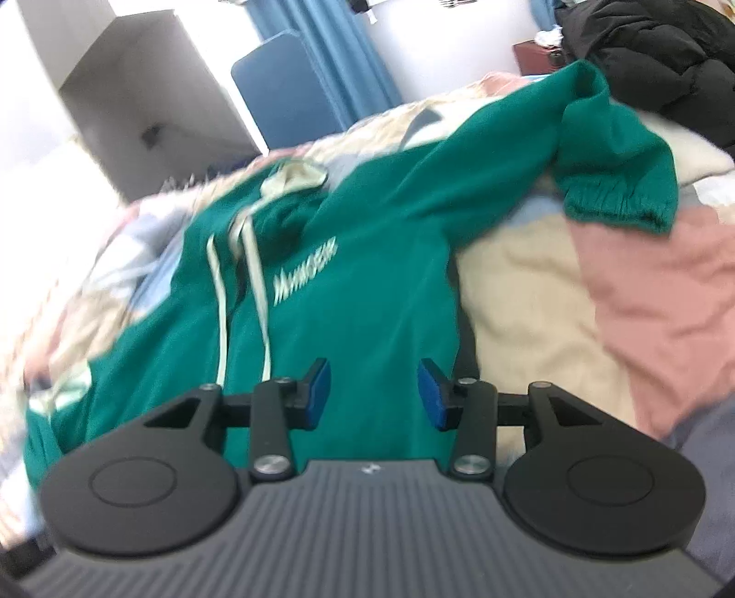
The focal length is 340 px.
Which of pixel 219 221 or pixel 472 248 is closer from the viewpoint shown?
pixel 472 248

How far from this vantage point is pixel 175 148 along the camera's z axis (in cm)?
137.7

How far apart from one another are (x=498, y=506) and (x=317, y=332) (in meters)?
0.26

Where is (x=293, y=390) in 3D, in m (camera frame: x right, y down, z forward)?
(-0.023, 0.030, 0.096)

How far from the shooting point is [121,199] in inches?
42.55

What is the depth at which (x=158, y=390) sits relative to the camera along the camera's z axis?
0.33 metres

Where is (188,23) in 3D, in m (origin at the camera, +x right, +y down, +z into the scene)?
(-0.805, -1.156, 0.982)

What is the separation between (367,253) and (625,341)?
0.778 ft

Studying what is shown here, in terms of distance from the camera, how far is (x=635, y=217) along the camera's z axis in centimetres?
22.0

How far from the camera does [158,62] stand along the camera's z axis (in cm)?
105.1

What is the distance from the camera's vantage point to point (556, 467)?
5.2 centimetres

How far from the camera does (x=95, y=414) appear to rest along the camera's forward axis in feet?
1.00

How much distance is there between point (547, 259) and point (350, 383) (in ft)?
0.62

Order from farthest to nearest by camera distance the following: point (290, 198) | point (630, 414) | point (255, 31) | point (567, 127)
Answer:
point (255, 31), point (290, 198), point (567, 127), point (630, 414)

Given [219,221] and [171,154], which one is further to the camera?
[171,154]

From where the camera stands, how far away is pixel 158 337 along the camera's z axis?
15.65 inches

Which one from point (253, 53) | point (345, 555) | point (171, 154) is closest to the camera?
point (345, 555)

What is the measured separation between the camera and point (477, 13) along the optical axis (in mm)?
1674

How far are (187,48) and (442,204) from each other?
147.5 centimetres

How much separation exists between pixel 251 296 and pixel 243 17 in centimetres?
218.6

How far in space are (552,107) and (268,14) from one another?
229.2cm

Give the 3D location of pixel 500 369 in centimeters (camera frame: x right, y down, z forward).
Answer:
(8.9, 5.6, 22.3)

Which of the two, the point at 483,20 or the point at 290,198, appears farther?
the point at 483,20
